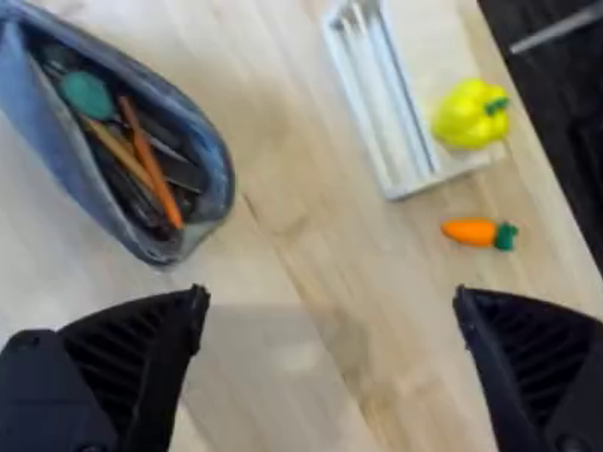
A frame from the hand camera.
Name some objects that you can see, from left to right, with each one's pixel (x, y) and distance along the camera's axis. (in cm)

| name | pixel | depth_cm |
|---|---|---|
| orange pencil | [159, 186] | 45.1 |
| white tray | [395, 61] | 50.8 |
| yellow toy bell pepper | [474, 115] | 45.6 |
| orange toy carrot | [478, 232] | 54.8 |

